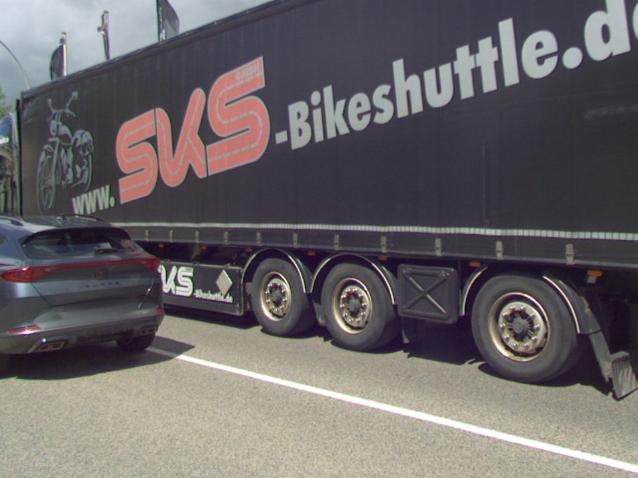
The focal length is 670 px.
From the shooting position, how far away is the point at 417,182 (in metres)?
6.48

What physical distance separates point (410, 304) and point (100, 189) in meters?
6.66

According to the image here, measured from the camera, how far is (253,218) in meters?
8.34

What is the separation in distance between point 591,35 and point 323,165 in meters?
3.10

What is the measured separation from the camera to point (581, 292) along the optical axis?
18.2 ft

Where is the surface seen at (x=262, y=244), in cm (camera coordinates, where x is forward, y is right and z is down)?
(817, -69, 6)

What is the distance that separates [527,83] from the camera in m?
5.61

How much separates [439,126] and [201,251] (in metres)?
4.88

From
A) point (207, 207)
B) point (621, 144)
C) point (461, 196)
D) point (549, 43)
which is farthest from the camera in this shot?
point (207, 207)

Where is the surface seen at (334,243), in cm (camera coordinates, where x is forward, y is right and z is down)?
(734, 17, 5)

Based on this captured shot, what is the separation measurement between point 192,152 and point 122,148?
2.08 metres

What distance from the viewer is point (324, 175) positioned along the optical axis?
24.4ft

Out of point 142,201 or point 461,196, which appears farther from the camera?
point 142,201

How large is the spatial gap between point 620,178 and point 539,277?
1.10m

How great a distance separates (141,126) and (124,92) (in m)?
0.66

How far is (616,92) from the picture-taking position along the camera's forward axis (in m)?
5.16

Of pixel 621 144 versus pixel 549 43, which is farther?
pixel 549 43

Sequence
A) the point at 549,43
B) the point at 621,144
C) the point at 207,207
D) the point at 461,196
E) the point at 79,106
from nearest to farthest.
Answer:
the point at 621,144 → the point at 549,43 → the point at 461,196 → the point at 207,207 → the point at 79,106

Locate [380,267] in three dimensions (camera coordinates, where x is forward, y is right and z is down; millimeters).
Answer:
(6959, 633, 286)

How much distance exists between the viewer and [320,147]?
7.37 meters

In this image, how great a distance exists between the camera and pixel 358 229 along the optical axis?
704 centimetres

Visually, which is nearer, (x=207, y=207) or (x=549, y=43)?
(x=549, y=43)

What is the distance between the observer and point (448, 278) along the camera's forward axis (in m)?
6.37
